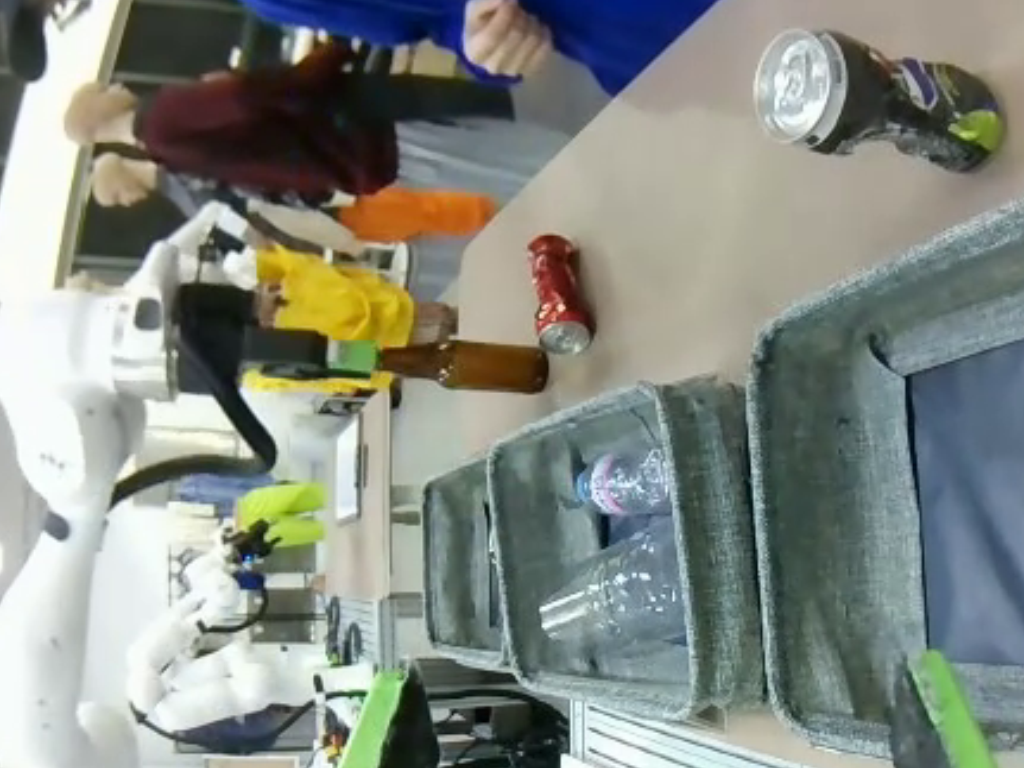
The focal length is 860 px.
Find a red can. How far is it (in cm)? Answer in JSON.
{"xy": [566, 326], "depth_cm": 83.9}
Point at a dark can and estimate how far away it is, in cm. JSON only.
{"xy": [830, 96], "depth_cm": 35.1}
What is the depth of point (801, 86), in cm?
36.1
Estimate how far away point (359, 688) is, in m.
2.27
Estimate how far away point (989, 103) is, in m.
0.40
